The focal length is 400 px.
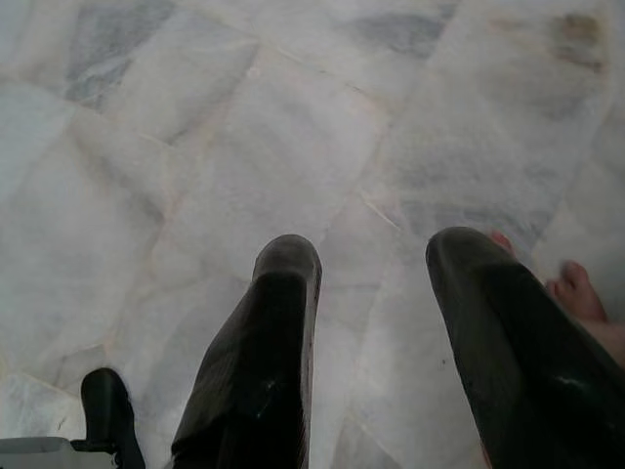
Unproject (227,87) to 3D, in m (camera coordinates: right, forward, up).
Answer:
(-0.155, 0.703, 0.254)

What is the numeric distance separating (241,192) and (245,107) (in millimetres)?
154

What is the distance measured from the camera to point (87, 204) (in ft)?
2.245

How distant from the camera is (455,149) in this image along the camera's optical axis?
683 millimetres

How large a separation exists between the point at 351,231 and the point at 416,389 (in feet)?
0.939

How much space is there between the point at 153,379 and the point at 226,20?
0.649m

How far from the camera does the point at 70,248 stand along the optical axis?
0.676 m

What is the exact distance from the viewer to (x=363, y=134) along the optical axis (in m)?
0.688

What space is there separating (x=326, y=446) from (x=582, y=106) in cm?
74.1

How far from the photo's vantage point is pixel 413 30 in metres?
0.712

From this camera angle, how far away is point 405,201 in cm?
67.6

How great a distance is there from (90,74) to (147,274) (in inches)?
15.09

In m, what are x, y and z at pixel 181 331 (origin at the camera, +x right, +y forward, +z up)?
(-0.224, 0.661, -0.174)

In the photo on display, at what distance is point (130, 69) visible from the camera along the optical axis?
28.04 inches

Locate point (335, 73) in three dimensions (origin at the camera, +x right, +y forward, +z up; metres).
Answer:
(0.040, 0.703, 0.278)

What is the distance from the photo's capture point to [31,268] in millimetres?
674

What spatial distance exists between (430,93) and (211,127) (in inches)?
15.52

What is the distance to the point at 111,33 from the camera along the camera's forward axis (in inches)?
28.39
